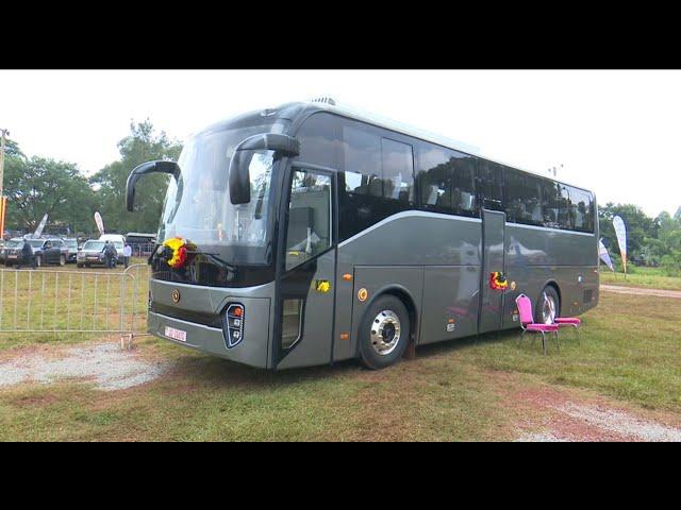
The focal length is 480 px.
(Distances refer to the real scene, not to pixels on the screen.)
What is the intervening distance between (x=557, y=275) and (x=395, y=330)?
18.3ft

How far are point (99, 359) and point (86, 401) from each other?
1.98 meters

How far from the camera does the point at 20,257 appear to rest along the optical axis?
23906mm

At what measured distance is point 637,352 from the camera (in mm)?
8445

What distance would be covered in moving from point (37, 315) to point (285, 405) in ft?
25.9

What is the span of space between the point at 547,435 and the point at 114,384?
4.92m

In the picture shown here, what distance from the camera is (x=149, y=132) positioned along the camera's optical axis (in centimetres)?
4566

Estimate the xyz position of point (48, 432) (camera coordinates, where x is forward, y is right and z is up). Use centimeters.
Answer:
(429, -260, -159)

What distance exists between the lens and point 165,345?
26.0ft

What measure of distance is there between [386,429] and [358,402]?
0.81m

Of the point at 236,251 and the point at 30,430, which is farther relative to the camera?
the point at 236,251

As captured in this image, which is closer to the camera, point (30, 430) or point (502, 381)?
point (30, 430)

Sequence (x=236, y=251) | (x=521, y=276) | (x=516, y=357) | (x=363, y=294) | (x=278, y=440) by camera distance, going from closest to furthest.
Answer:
(x=278, y=440) → (x=236, y=251) → (x=363, y=294) → (x=516, y=357) → (x=521, y=276)

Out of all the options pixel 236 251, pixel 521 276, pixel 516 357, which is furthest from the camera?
pixel 521 276

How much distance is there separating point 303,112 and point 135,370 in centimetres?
410

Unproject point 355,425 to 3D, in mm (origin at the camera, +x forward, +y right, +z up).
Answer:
(4656, 149, -1652)

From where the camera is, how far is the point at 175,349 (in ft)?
25.4

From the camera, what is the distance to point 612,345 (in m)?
8.93

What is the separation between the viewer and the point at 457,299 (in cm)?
803

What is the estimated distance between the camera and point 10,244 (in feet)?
79.9

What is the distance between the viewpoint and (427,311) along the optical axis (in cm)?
744

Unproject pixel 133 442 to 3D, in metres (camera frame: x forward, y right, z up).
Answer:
(4.17, -1.79, -1.63)

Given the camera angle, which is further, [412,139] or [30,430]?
[412,139]
